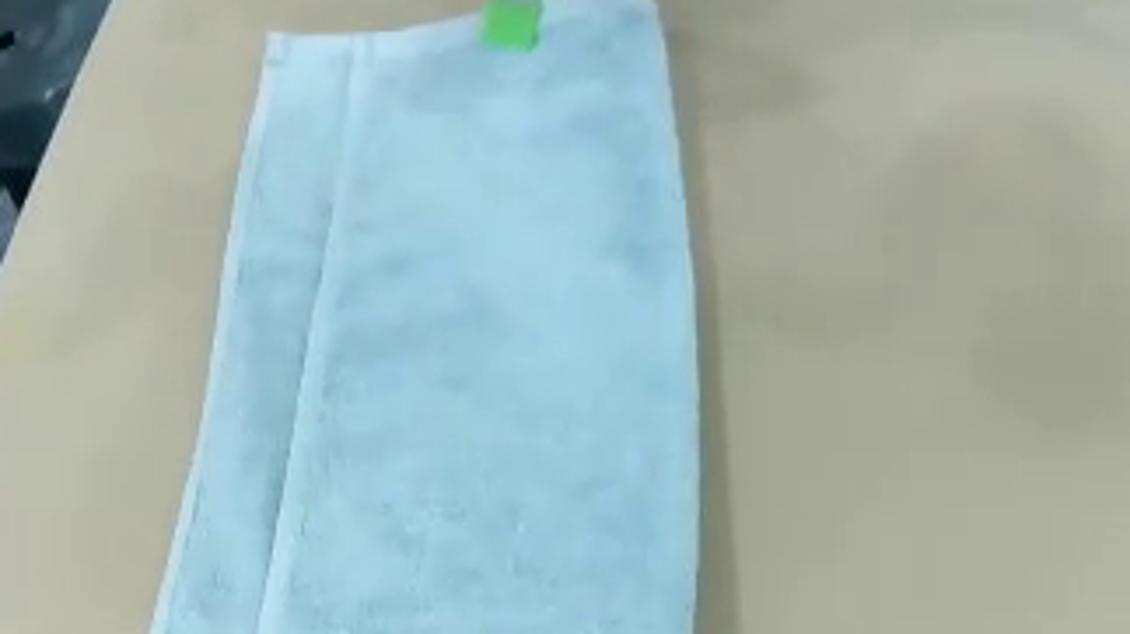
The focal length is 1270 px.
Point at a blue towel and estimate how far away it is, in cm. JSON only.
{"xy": [439, 530], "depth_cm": 43.8}
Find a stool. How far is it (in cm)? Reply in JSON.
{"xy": [1, 47], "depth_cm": 132.2}
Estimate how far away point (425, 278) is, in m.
0.496
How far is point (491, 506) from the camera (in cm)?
44.2
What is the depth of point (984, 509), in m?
0.435
